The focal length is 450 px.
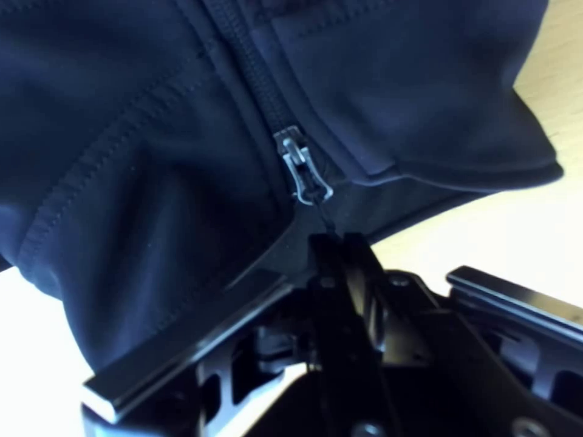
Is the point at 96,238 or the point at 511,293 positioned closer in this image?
the point at 511,293

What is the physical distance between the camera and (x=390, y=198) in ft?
0.647

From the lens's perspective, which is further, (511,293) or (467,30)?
(467,30)

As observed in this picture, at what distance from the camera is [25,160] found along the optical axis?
6.08 inches

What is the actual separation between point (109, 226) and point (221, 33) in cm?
8.0

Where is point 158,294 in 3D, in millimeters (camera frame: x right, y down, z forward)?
(-50, 29, 165)

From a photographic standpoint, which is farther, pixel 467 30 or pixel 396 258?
pixel 396 258

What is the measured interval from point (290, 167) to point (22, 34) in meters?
0.101

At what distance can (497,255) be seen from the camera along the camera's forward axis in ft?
0.698

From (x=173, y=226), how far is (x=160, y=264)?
0.049ft

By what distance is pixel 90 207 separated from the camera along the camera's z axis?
6.32 inches

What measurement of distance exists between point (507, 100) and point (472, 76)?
0.051ft

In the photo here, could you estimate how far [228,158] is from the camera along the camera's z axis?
6.63 inches

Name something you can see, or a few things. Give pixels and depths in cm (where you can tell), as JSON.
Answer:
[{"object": "metal zip slider", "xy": [289, 140], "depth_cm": 16.7}, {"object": "thin dark cord", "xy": [324, 215]}]

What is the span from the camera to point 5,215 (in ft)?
0.515

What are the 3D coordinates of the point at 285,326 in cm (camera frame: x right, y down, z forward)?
(-0.2, 3.0, 12.2)

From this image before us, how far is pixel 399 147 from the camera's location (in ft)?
0.540

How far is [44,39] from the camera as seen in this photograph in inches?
5.55
